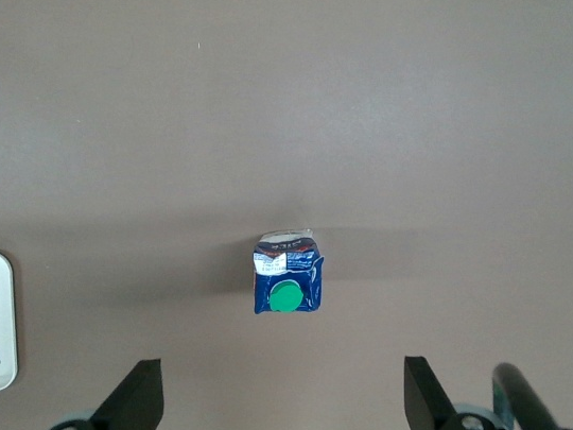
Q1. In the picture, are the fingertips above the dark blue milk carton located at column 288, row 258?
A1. no

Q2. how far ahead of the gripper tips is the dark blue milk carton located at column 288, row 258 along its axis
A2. 0.254 metres

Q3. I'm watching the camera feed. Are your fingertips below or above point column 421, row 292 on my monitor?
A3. below

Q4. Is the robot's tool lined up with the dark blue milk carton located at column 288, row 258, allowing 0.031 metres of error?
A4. yes

